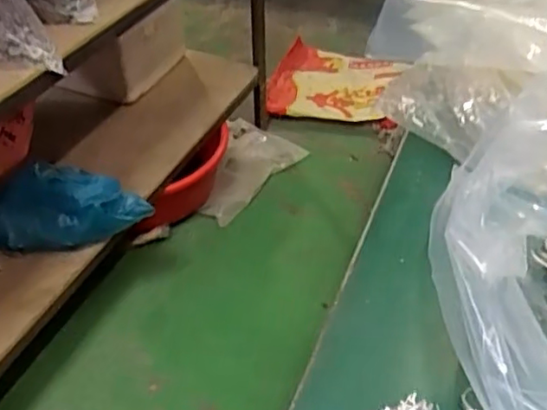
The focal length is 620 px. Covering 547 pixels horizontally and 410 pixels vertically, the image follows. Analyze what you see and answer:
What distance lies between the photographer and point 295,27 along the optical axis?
7.031 feet

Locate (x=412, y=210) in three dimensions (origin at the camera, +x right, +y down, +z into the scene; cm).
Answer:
(10.4, 0.4, 46.2)

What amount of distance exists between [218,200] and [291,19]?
96.0 cm

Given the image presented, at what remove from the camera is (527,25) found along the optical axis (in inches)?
19.15

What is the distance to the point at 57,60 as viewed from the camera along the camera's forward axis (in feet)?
2.906

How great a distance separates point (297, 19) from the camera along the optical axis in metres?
2.144

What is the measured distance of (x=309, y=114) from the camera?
69.91 inches

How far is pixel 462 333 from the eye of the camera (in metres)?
0.300

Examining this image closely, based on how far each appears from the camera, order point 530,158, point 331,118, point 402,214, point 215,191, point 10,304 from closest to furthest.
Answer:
point 530,158 < point 402,214 < point 10,304 < point 215,191 < point 331,118

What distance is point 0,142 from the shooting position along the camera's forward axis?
1270mm

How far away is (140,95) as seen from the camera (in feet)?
4.646

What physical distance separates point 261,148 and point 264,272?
1.226 ft

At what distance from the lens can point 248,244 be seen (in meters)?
1.435

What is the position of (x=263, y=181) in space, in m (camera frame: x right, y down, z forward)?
(-0.025, -0.060, 1.565)

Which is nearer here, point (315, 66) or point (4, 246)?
point (4, 246)

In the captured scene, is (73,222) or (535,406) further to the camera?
(73,222)

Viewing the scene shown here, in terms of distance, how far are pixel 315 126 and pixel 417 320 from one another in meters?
1.390

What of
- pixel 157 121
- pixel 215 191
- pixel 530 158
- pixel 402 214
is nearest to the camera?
pixel 530 158

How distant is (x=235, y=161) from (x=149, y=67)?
32.8 centimetres

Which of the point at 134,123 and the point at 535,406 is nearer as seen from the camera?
the point at 535,406

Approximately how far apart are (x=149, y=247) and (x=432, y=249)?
1.143 meters

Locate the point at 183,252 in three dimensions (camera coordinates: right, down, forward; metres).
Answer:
(-0.203, 0.107, 1.397)

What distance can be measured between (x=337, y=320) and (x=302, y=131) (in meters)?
1.389
